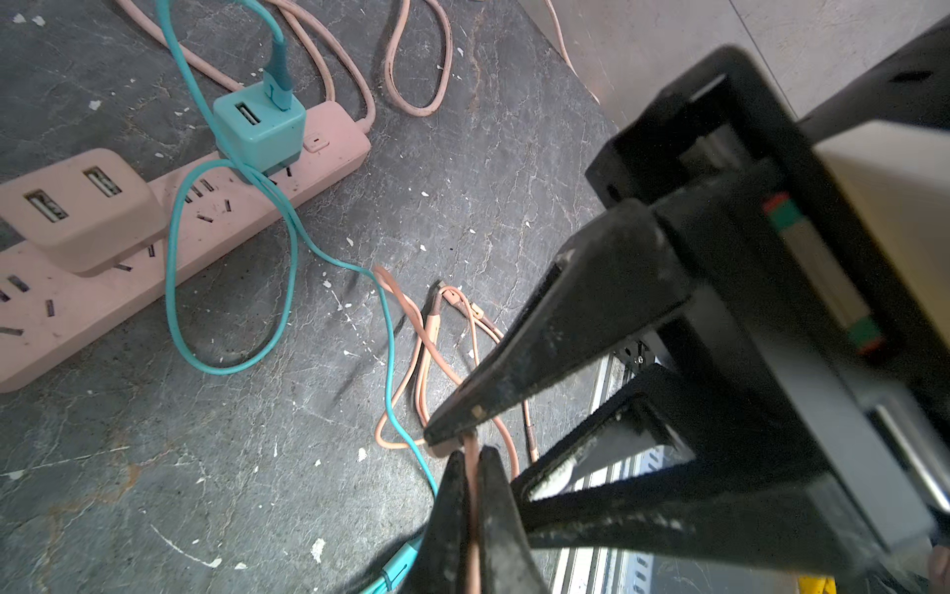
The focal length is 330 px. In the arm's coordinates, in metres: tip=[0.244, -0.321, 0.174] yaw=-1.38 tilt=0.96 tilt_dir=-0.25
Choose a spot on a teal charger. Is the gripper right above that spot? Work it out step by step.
Teal charger: pixel (262, 130)
Where the gripper would land: (349, 443)
Offset right in the image: about -0.079 m
Offset up in the image: about 0.147 m
Image right, in the arm's axes = (cos(yaw), sin(yaw)) = (cos(-1.38), sin(-1.38)) = (0.190, -0.982)
Image up, in the arm's axes = (-sin(yaw), cos(yaw)) = (0.982, 0.190)
Move = offset right * image right + offset up * image up = -0.079 * (0.190, -0.982) + 0.147 * (0.982, 0.190) = (0.129, 0.106) m
Target = tip + move = (0.244, -0.321) + (0.129, 0.106) = (0.373, -0.215) m
Distance to move = sqrt(0.129^2 + 0.106^2) = 0.167 m
Lined up (within 0.02 m)? 0.167 >= 0.02, so no
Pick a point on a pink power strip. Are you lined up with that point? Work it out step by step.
Pink power strip: pixel (87, 308)
Where the gripper would land: (349, 443)
Offset right in the image: about -0.133 m
Offset up in the image: about 0.060 m
Image right, in the arm's axes = (cos(yaw), sin(yaw)) = (cos(-1.38), sin(-1.38)) = (0.190, -0.982)
Image up, in the arm's axes = (-sin(yaw), cos(yaw)) = (0.982, 0.190)
Move = offset right * image right + offset up * image up = -0.133 * (0.190, -0.982) + 0.060 * (0.982, 0.190) = (0.034, 0.142) m
Target = tip + move = (0.244, -0.321) + (0.034, 0.142) = (0.278, -0.179) m
Distance to move = sqrt(0.034^2 + 0.142^2) = 0.146 m
Lined up (within 0.02 m)? 0.146 >= 0.02, so no
